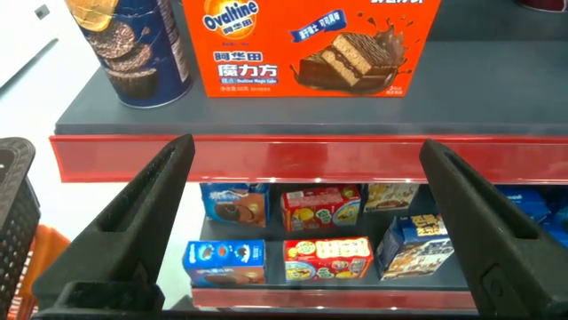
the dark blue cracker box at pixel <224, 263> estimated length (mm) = 135
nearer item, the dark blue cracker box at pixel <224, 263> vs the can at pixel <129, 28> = can
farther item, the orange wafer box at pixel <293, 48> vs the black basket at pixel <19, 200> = black basket
